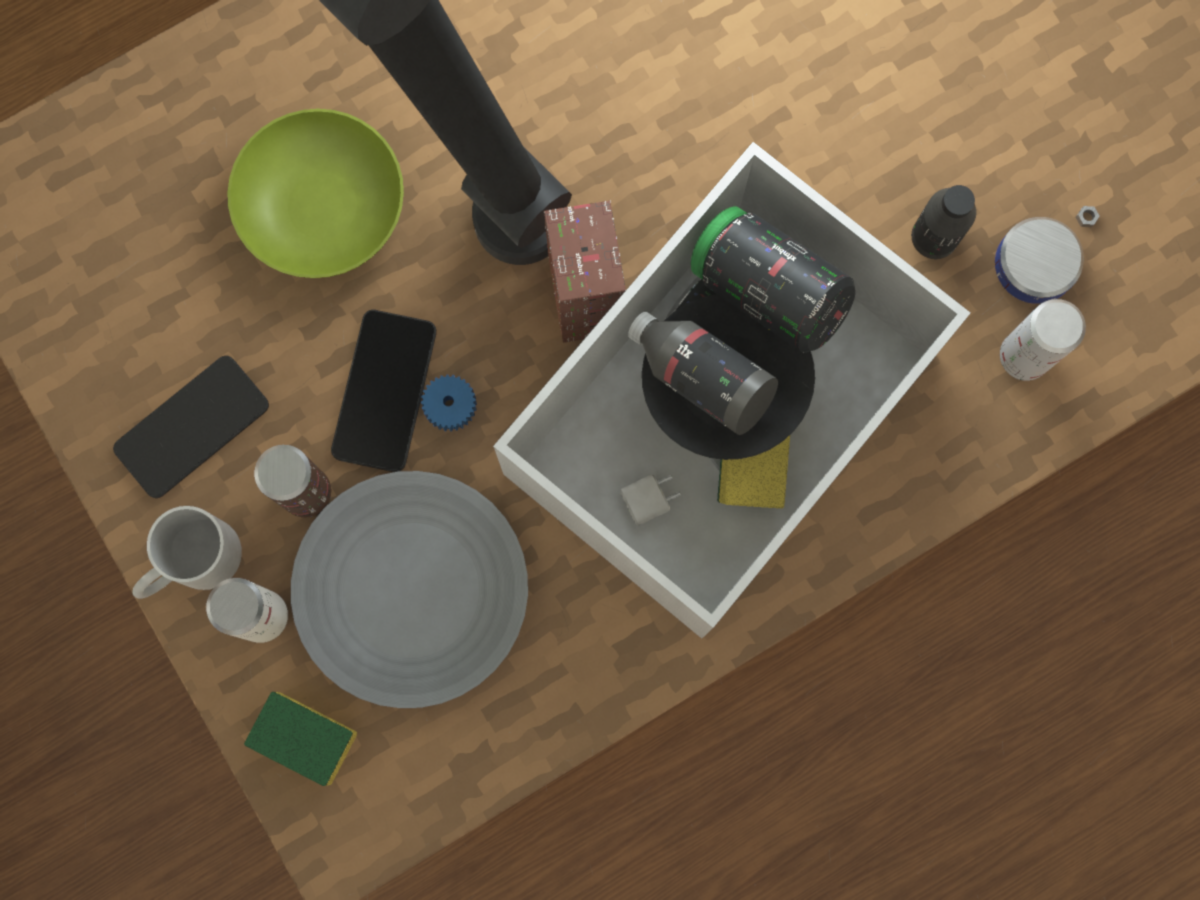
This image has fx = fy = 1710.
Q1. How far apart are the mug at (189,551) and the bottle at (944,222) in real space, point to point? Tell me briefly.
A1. 2.7 ft or so.

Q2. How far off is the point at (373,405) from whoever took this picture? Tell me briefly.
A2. The depth is 5.7 ft.

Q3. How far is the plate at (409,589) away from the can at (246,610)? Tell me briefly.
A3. Straight line: 0.6 ft.

